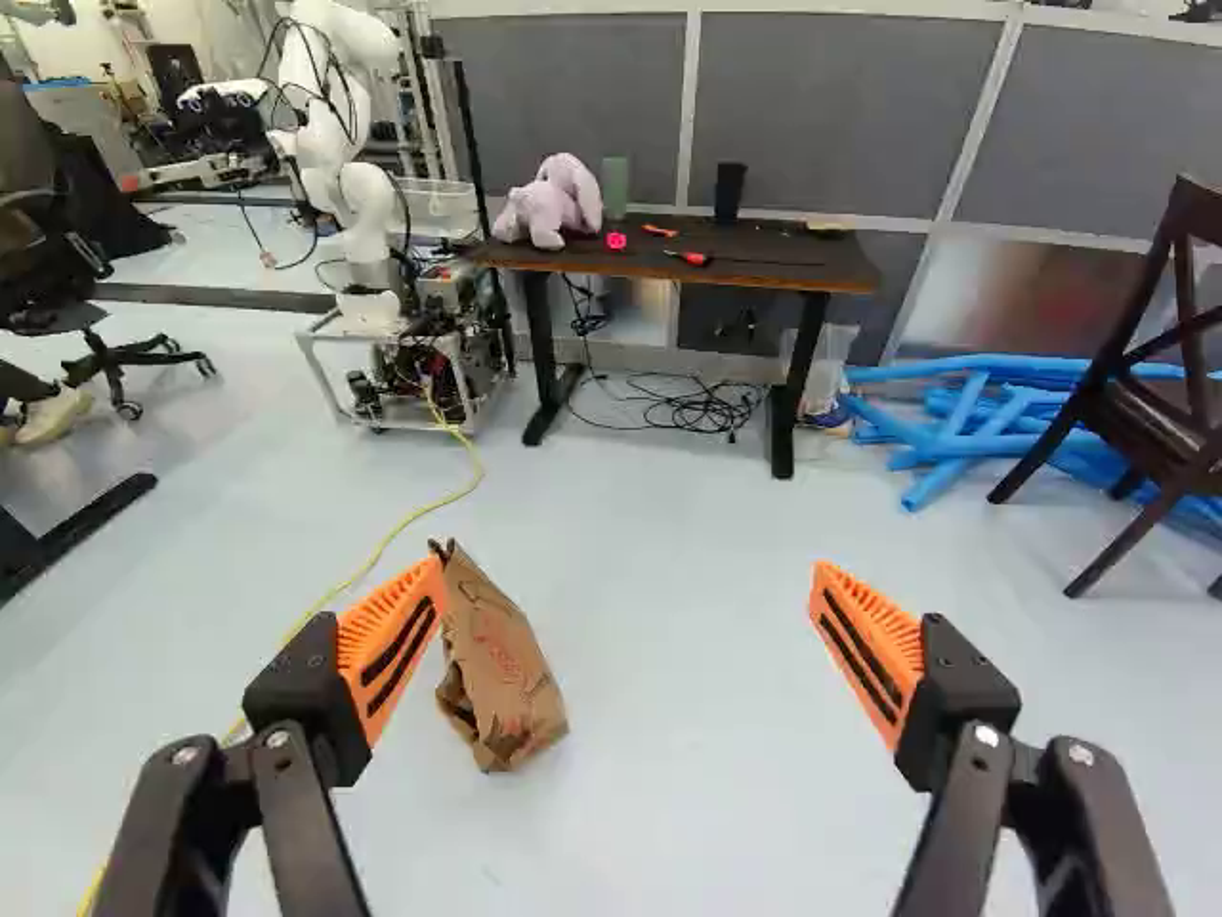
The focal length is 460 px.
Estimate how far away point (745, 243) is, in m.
1.36
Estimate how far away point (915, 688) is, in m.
0.12
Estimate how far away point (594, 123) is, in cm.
154.3
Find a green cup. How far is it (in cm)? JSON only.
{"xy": [615, 186], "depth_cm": 152.4}
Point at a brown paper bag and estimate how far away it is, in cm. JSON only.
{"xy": [499, 667], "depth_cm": 79.9}
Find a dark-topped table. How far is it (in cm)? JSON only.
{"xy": [766, 272], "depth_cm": 117.3}
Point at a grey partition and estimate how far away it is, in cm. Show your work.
Pixel: (829, 113)
Opposite edges: (695, 104), (971, 121)
Span in pixels = √((971 - 695)² + (121 - 104)²) = 277 px
Physical span ≈ 83.8 cm
Depth = focal length × physical span / span in pixels = 460 × 83.8 / 277 = 139.2 cm
